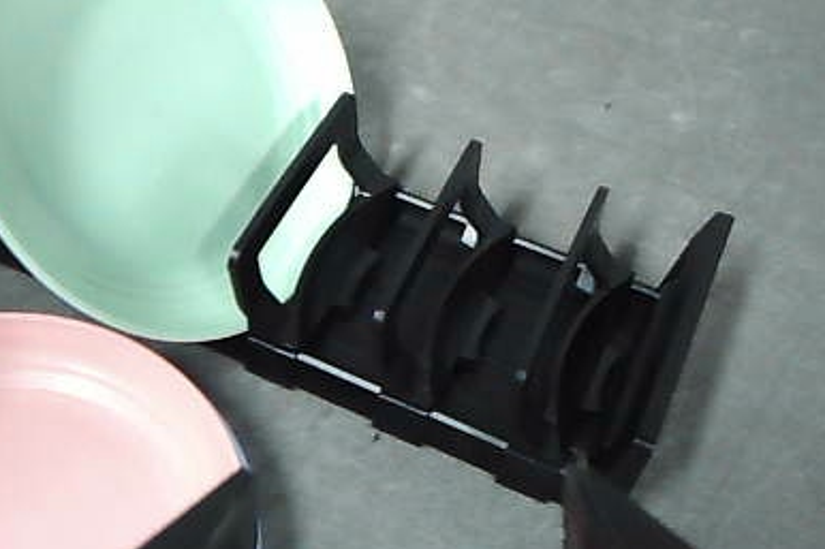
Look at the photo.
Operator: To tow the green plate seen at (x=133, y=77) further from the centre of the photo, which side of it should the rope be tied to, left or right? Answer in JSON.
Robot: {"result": "left"}
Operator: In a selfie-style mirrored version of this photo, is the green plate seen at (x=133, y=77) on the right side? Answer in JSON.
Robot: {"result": "yes"}
